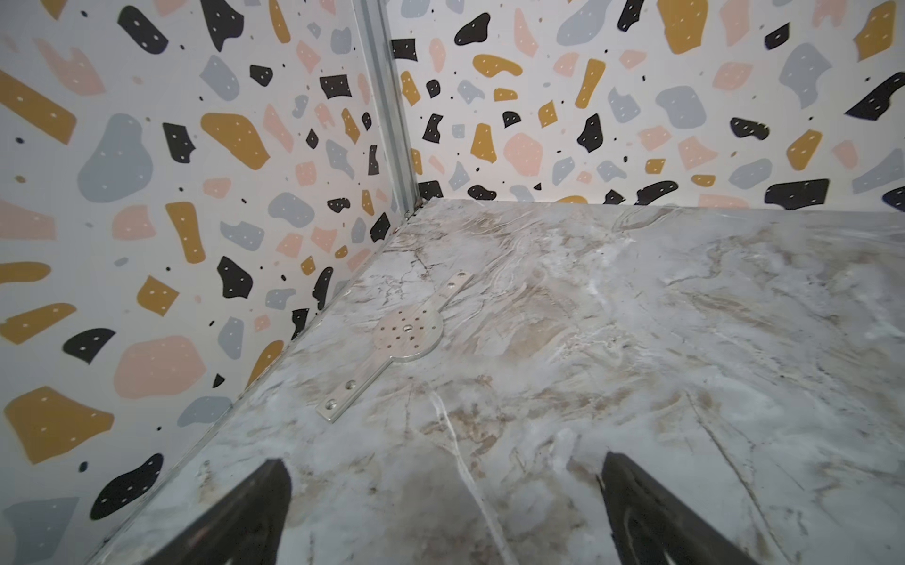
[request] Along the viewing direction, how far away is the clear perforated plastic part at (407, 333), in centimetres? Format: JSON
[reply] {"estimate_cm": 29.4}
